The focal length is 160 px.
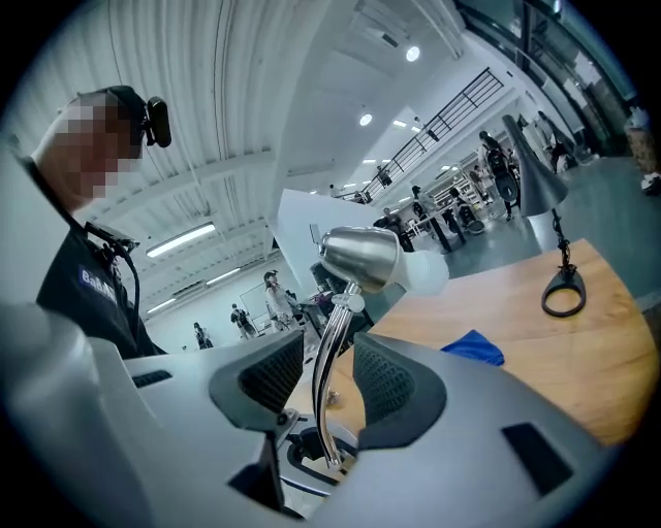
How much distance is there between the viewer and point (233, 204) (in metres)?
2.387

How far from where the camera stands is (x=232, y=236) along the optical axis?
3.074 metres

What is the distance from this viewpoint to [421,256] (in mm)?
133

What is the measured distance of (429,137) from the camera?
3.761m

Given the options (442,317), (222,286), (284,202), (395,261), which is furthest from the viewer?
(222,286)

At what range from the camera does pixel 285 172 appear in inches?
81.98

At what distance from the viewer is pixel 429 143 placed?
3863mm

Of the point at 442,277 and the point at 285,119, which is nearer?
the point at 442,277

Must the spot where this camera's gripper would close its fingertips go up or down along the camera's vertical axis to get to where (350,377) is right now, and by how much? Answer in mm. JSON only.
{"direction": "down", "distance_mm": 401}

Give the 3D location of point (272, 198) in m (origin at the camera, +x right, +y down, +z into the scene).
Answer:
(-0.994, -1.103, 2.542)

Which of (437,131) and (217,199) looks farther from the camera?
(437,131)

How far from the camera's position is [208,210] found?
67.58 inches

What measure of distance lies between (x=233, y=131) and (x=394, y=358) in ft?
7.005

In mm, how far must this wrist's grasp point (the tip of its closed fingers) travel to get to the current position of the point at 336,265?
57

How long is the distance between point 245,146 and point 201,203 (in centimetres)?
111.1

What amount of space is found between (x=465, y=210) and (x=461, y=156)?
321.9 centimetres

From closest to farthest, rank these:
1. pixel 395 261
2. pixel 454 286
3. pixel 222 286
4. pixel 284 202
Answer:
pixel 395 261
pixel 454 286
pixel 284 202
pixel 222 286

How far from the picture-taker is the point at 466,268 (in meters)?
1.654

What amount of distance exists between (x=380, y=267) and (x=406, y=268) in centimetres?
2.8

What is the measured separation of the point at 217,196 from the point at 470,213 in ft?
14.398

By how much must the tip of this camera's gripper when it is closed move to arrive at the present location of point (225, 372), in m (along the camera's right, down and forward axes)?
(-0.032, -0.010, -0.061)

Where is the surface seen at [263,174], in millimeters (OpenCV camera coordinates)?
(-1000, -1334, 2127)

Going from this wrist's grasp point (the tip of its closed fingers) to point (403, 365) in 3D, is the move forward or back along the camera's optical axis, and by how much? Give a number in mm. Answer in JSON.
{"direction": "back", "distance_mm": 48}

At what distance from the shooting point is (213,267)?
378.3cm

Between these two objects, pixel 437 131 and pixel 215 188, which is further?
pixel 437 131

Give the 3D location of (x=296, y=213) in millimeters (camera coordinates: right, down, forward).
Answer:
(-715, -1060, 3366)

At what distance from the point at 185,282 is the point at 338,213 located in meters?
4.601
